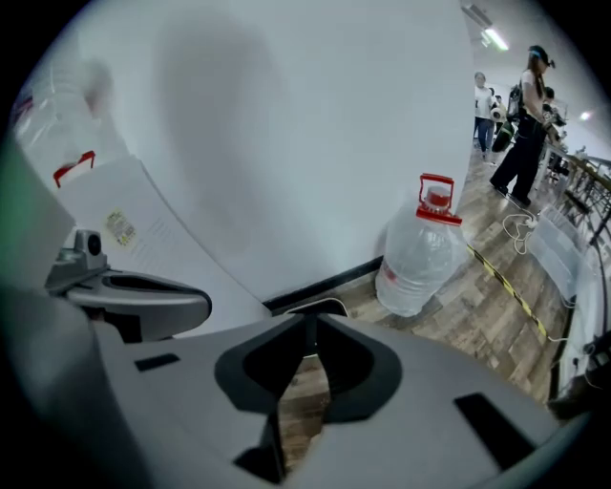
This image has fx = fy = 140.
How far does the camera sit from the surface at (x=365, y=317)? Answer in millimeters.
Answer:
roughly 593 millimeters
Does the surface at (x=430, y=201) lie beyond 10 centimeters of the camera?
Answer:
yep
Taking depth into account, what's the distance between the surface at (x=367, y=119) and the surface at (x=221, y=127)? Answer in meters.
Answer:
roughly 0.357 meters
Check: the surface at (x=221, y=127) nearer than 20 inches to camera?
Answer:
yep
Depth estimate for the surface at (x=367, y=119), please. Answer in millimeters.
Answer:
roughly 294 millimeters
